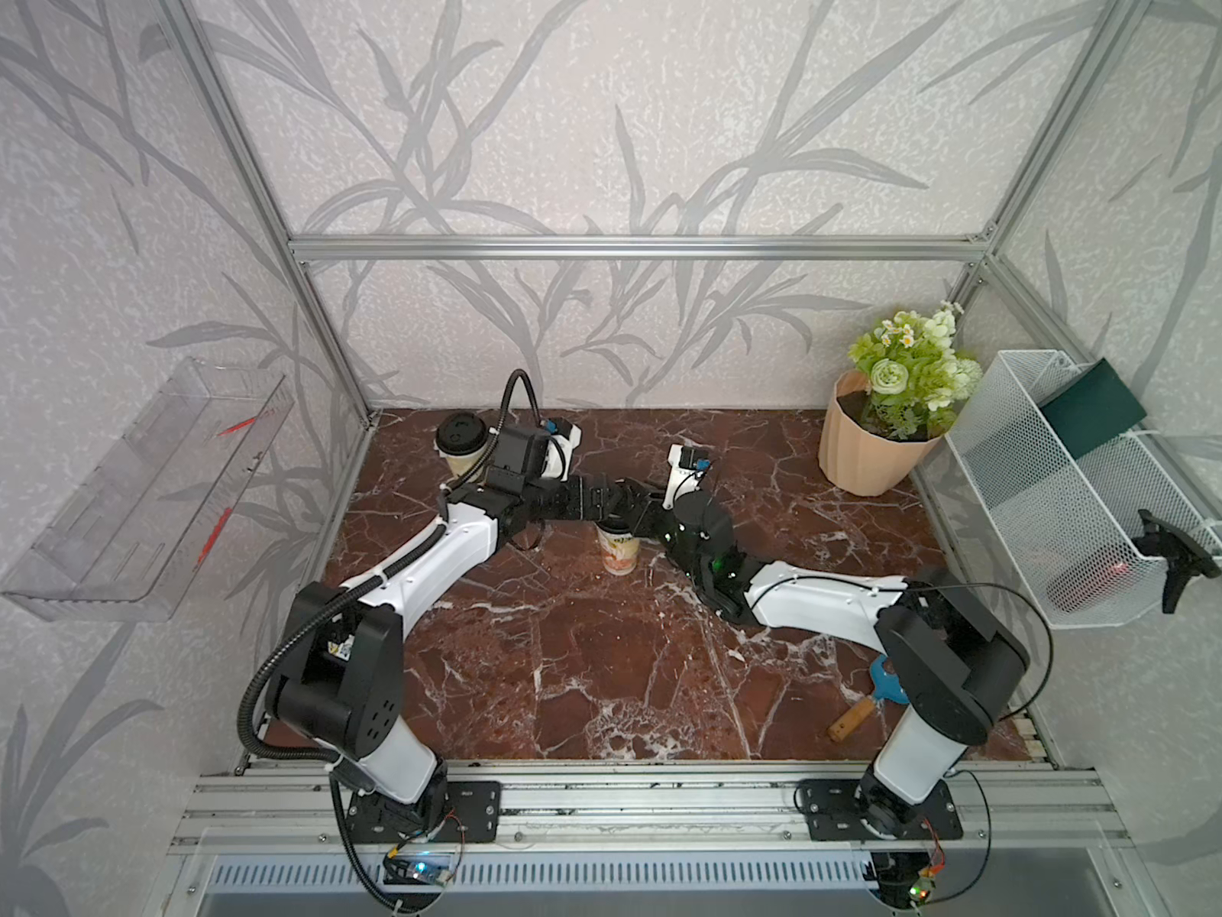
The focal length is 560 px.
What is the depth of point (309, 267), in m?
0.990
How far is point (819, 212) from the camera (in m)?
0.943
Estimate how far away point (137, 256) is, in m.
0.682
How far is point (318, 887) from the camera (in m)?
0.700
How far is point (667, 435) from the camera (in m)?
1.188
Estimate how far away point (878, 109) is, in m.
0.823
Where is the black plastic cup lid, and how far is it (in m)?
(456, 433), 0.940 m
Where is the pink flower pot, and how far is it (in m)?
(864, 460), 0.994 m
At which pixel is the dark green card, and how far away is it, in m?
(1098, 407), 0.733 m
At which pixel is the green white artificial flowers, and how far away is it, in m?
(913, 368), 0.886 m
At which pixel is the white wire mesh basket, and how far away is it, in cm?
(1087, 507), 64.5 cm
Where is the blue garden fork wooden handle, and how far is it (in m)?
(848, 720), 0.815 m
